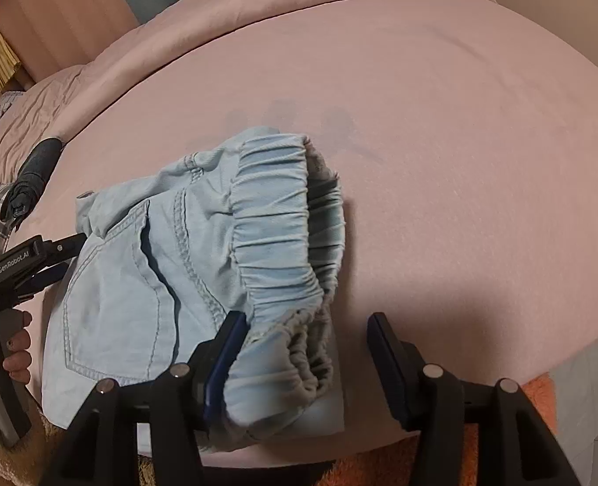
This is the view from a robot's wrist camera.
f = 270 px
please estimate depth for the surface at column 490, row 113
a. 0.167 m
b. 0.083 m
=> a
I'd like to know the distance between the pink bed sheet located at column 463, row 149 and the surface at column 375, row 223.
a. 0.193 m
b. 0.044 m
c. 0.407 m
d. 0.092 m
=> d
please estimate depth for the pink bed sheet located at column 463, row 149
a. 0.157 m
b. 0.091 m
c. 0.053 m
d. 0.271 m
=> a
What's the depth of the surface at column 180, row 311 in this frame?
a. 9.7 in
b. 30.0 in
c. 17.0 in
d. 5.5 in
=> d
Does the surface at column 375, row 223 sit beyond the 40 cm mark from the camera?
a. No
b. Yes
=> a
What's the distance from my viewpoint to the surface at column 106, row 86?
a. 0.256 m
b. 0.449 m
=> b
